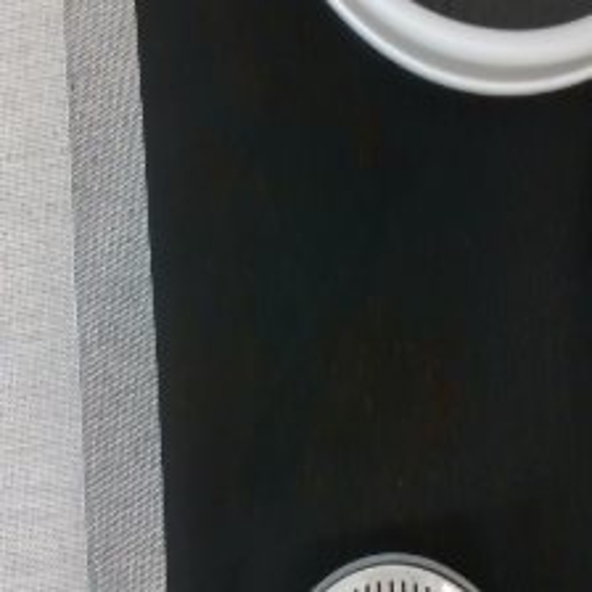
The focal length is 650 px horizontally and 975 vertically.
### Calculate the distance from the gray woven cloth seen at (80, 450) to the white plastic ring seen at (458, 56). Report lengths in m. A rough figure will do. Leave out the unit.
0.25

